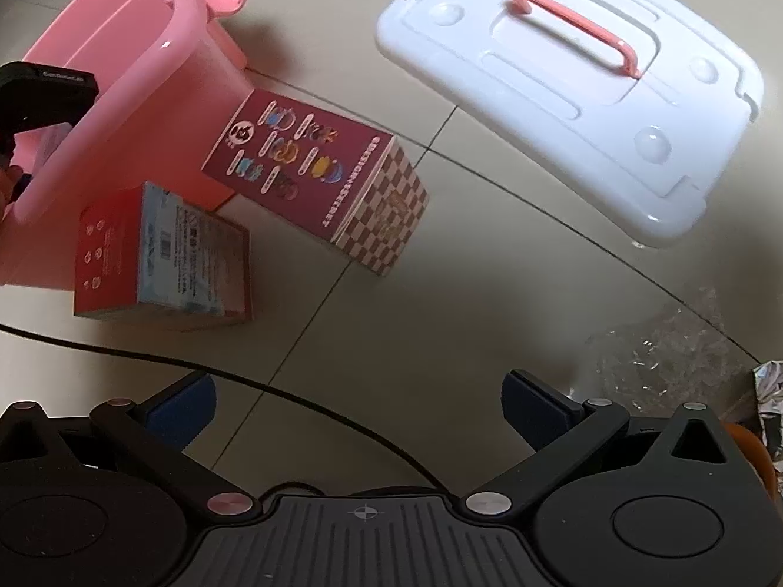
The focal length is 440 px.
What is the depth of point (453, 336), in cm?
26.4
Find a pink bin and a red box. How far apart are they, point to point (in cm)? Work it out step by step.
Pink bin: at (143, 28), depth ≈ 30.4 cm
Red box: at (327, 172), depth ≈ 21.9 cm
Difference in the image plane ≈ 23.2 cm
Depth difference = 30.4 − 21.9 = 8.5 cm
Total distance = √(difference in the image plane² + depth difference²) = √(23.2² + 8.5²) = 24.7 cm
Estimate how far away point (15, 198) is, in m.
0.238
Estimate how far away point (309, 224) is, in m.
0.216
